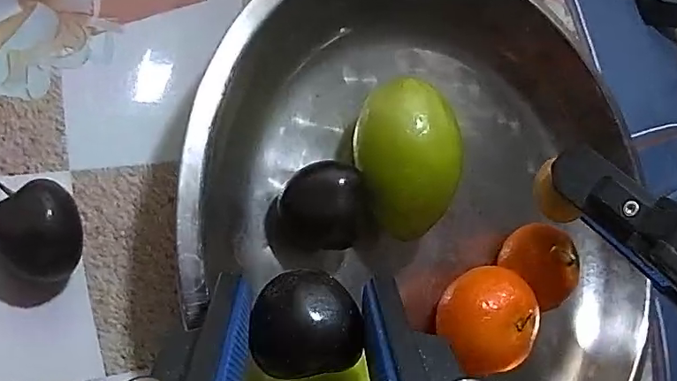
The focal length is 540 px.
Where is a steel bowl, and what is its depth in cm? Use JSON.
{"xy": [291, 18], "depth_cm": 17.3}
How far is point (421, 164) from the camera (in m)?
0.170
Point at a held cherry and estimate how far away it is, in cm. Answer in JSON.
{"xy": [308, 323], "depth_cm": 11.1}
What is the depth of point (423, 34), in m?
0.228
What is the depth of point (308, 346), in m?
0.110
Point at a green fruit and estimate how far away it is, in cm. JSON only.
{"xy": [410, 156], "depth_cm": 17.0}
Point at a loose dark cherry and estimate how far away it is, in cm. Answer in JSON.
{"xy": [33, 231], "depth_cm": 12.6}
